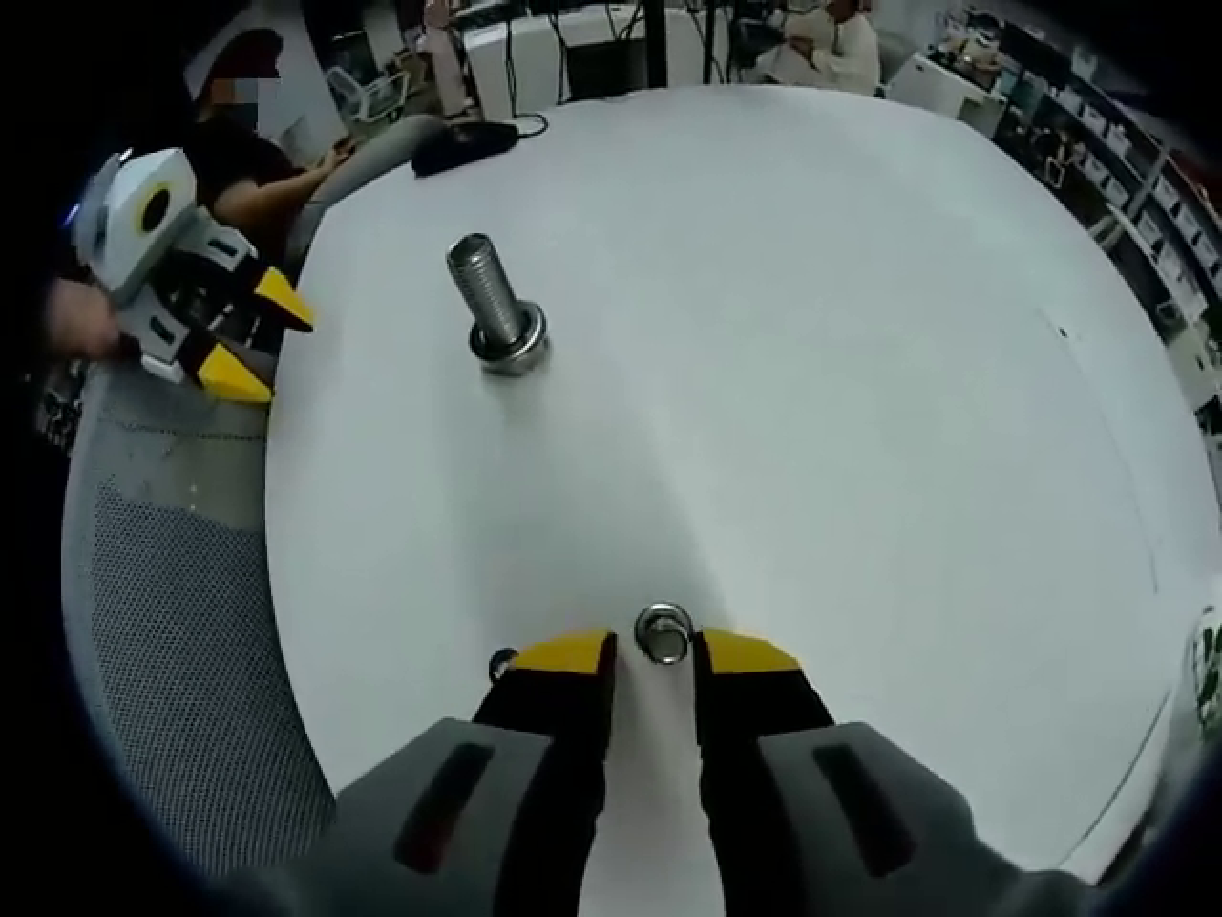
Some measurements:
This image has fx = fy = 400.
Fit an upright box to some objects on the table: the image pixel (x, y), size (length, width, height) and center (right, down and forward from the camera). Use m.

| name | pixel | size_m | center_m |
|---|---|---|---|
| silver metal bolt | [508, 335] | [0.034, 0.027, 0.068] | [-0.047, -0.057, 0.157] |

